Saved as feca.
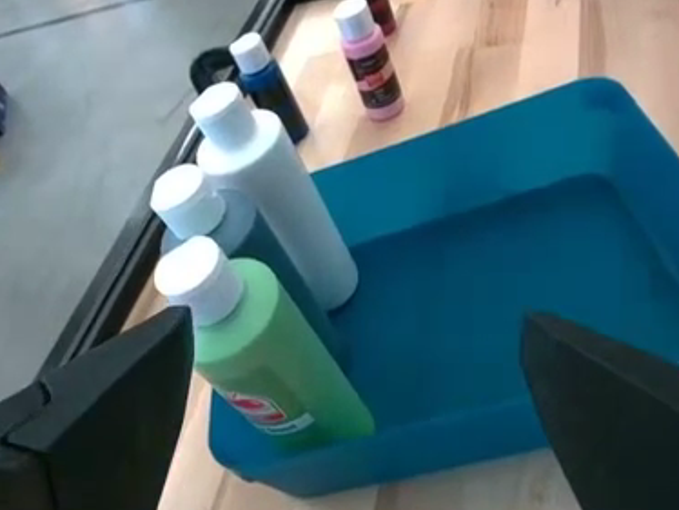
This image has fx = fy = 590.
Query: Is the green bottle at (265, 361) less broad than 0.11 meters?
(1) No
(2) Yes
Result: (2)
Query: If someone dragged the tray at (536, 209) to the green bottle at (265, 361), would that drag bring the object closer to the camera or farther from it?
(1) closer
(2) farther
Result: (1)
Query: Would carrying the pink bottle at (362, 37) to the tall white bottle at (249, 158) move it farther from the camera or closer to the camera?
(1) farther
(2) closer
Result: (2)
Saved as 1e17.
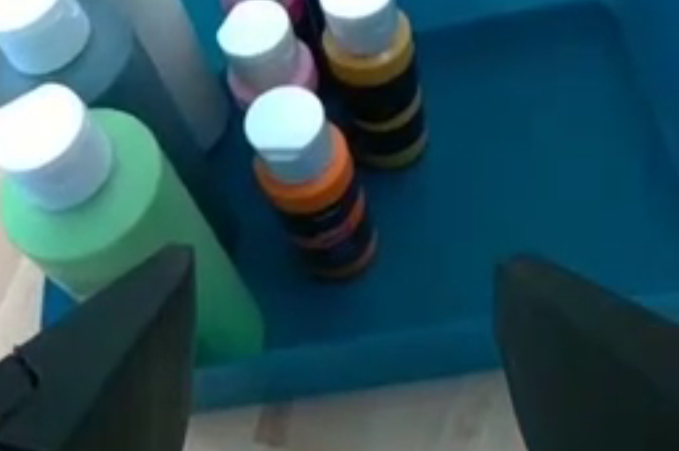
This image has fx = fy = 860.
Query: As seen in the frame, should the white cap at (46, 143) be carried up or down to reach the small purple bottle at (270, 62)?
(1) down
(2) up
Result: (2)
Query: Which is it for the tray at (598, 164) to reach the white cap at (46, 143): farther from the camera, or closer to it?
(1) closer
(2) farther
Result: (1)
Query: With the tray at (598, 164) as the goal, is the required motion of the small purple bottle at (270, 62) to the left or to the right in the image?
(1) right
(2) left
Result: (1)
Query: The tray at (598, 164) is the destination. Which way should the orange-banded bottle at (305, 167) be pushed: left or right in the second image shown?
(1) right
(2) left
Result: (1)
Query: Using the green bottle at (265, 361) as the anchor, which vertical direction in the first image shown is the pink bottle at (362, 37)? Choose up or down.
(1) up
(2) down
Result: (1)
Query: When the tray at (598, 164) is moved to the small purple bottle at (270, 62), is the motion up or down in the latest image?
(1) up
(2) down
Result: (1)
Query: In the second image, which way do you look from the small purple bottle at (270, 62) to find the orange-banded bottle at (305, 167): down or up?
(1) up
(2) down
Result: (2)
